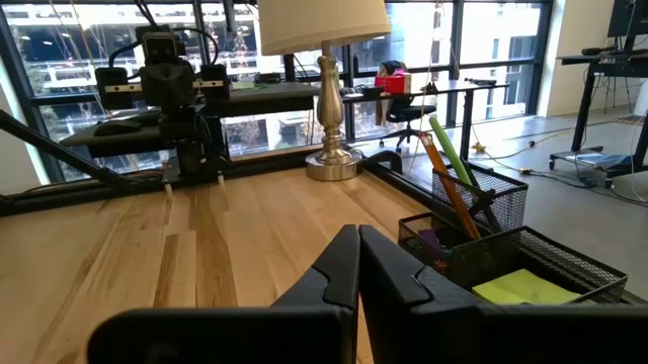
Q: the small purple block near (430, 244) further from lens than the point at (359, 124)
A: no
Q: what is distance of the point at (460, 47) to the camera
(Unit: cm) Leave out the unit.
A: 415.9
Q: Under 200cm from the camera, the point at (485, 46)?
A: no
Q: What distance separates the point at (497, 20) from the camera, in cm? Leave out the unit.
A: 423.3
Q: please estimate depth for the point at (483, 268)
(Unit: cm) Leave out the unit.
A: 36.2
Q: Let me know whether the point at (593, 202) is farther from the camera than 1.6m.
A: yes
